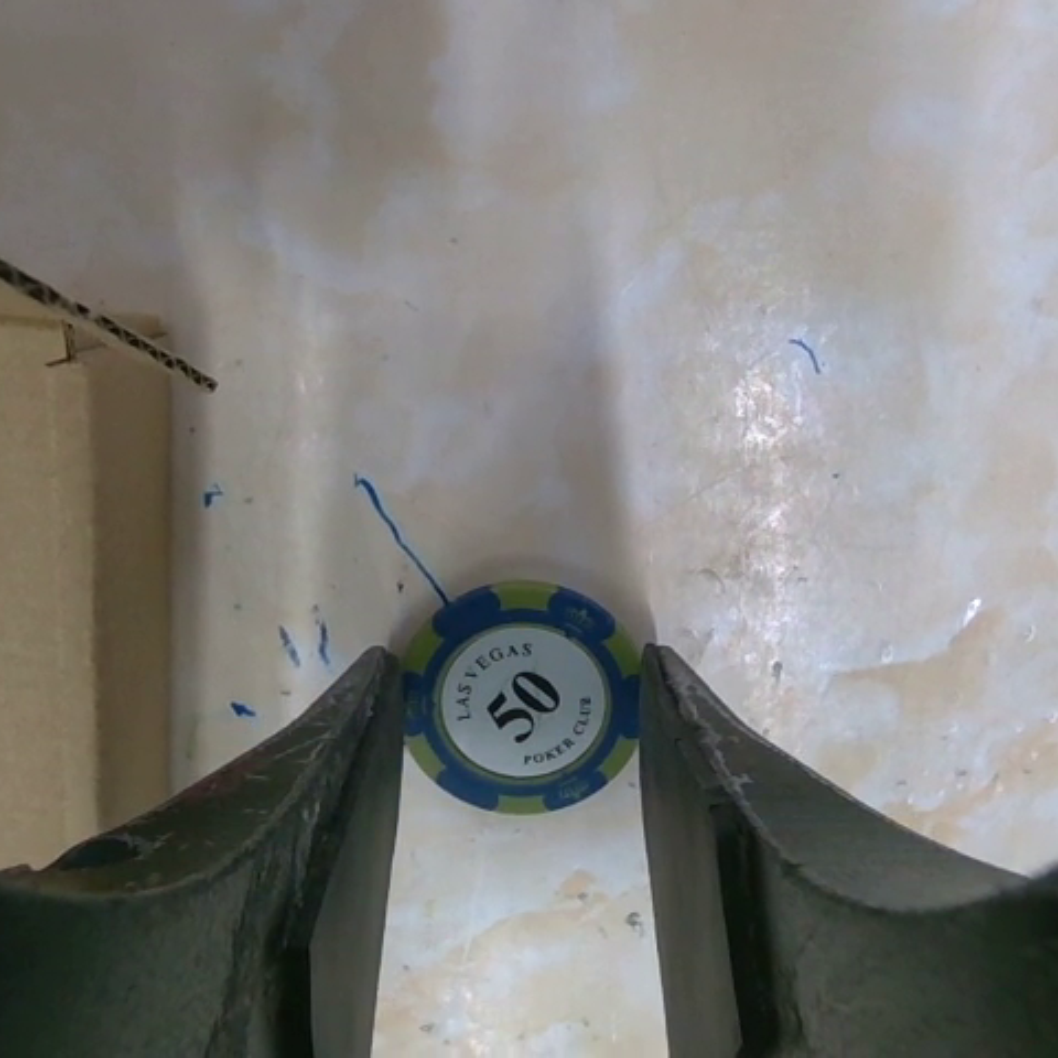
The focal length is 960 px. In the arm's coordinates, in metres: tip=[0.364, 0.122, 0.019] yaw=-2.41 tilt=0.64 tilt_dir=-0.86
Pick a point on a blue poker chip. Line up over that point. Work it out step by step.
Blue poker chip: at (521, 662)
Where the gripper would land: (526, 666)
Gap right in the picture ≈ -0.001 m
Gap up in the picture ≈ 0.001 m
Picture right, in the arm's axes = (cos(yaw), sin(yaw)) = (cos(-2.41), sin(-2.41)) = (-0.744, -0.668)
Picture up, in the arm's axes = (-sin(yaw), cos(yaw)) = (0.668, -0.744)
Move = gap right * picture right + gap up * picture up = -0.001 * (-0.744, -0.668) + 0.001 * (0.668, -0.744) = (0.001, 0.000) m
New position = tip + move = (0.364, 0.122) + (0.001, 0.000) = (0.365, 0.122) m
Distance to move = sqrt(0.001^2 + 0.000^2) = 0.001 m
Already lined up (within 0.02 m)? 0.001 < 0.02, so yes
